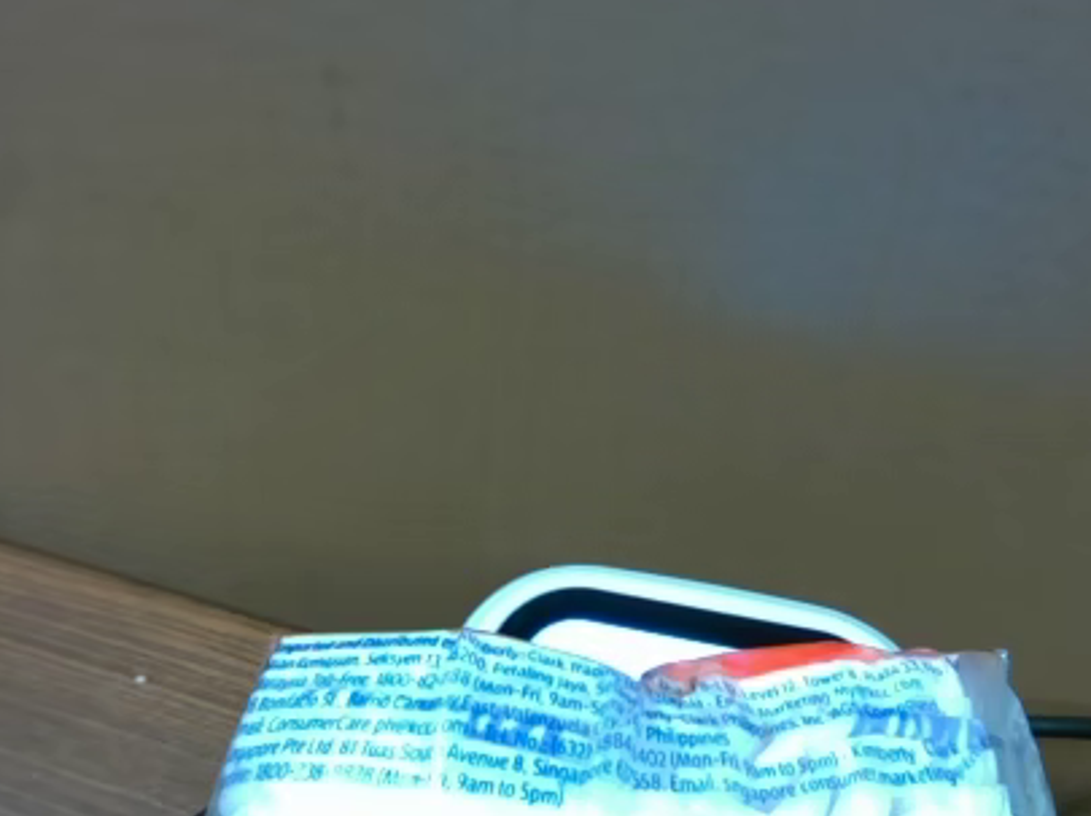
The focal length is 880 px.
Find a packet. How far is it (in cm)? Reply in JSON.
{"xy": [478, 787], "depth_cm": 6.3}
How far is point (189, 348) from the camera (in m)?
0.252
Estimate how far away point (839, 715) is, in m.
0.069
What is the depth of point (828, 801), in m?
0.064
